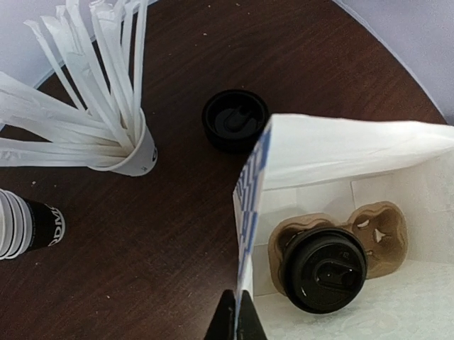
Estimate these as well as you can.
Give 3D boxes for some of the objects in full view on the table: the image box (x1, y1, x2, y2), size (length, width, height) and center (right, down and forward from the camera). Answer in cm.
white paper cup: [90, 110, 157, 176]; [8.4, 3.0, 10.2]; [-11.5, -1.1, 29.2] cm

